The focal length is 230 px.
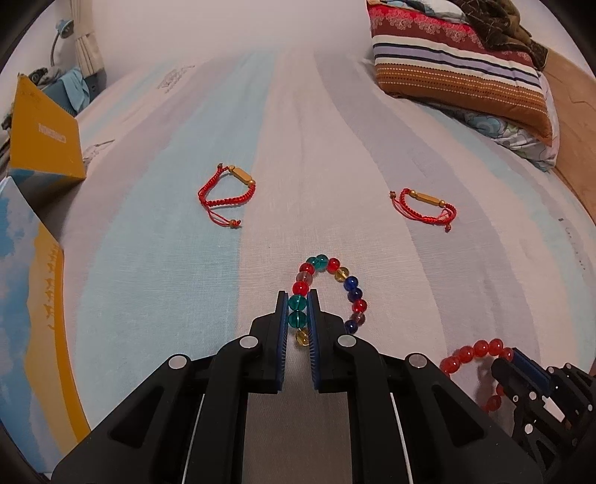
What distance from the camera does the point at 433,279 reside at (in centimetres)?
16.6

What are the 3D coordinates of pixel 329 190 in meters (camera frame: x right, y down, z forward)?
(0.033, -0.055, 0.224)

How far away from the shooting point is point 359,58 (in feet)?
2.427

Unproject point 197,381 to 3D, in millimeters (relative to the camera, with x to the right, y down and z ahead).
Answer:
(-32, 45, 60)

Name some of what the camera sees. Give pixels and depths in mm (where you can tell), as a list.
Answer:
- yellow box (45, 142)
- striped bedsheet (157, 261): 163 mm
- multicoloured bead bracelet (337, 289)

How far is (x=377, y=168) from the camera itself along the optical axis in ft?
0.852

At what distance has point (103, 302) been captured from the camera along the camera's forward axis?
0.135 meters

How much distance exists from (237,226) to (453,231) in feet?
0.707

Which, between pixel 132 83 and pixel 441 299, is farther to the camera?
pixel 132 83

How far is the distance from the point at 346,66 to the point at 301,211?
2.684ft

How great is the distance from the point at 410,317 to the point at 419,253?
62 millimetres

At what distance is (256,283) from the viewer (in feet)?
0.517

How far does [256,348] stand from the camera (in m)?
0.072

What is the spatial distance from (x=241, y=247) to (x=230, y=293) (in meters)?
0.040

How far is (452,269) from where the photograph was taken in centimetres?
17.3

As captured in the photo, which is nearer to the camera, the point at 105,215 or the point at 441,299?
the point at 441,299

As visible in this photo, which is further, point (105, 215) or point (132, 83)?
point (132, 83)

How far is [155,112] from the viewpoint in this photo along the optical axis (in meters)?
0.409
